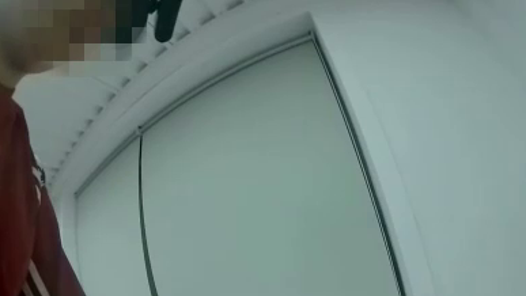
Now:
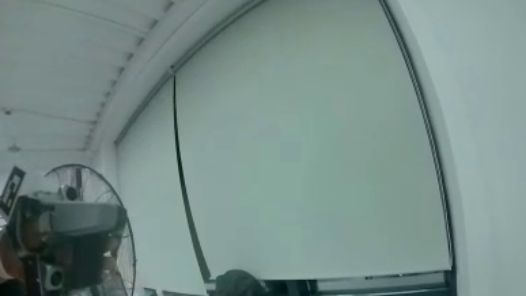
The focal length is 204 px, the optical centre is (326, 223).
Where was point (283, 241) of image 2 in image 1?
out of view
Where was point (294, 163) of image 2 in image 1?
[255, 228]
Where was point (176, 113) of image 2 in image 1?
[140, 170]
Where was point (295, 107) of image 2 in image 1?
[256, 177]
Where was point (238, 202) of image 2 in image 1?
[202, 265]
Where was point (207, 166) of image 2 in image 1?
[170, 227]
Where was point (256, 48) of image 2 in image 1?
[219, 116]
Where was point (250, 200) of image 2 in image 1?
[214, 262]
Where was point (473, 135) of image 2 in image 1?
[408, 202]
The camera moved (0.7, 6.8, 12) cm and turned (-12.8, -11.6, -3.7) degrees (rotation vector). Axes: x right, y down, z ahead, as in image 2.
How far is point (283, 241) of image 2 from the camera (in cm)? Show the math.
Match in image 1: out of view, so can't triangulate
Depth by eye ≈ 113.3 cm
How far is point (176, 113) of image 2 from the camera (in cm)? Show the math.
Match in image 1: (140, 170)
Lens distortion: too large to triangulate
Depth by eye ≈ 137.3 cm
